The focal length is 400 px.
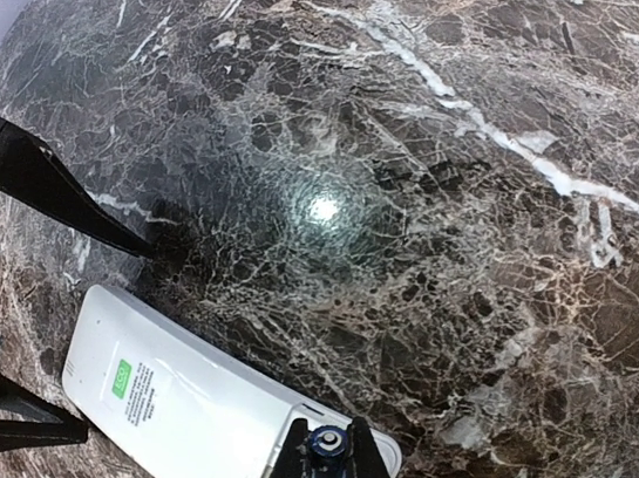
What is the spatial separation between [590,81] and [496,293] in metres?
0.085

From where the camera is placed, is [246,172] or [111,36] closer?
[246,172]

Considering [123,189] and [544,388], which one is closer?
[544,388]

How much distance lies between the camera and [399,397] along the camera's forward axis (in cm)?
11.6

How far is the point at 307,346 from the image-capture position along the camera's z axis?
0.431 feet

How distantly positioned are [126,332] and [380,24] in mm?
162

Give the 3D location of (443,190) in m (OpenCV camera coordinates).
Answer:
(0.041, -0.016, 0.126)

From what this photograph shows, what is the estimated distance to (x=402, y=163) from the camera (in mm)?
134

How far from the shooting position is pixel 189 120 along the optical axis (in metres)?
0.180

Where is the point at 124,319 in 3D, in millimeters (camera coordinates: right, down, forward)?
(-76, 32, 143)

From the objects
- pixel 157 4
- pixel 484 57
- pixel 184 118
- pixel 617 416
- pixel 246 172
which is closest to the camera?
pixel 617 416

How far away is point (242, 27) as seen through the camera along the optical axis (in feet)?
0.602

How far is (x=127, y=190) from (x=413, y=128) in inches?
5.49

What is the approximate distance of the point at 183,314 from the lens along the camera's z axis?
154 millimetres

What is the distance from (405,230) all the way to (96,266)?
151 mm

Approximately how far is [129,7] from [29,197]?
211mm

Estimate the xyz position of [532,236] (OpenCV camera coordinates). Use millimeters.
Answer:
(66, -1, 112)

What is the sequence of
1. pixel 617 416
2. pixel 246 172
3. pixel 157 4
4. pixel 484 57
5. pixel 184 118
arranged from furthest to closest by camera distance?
pixel 157 4
pixel 184 118
pixel 246 172
pixel 484 57
pixel 617 416

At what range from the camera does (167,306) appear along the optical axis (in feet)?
0.518

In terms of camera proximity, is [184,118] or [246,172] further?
[184,118]

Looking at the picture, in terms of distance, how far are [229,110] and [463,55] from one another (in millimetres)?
102

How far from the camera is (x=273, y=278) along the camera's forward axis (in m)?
0.142

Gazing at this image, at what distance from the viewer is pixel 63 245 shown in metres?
0.198
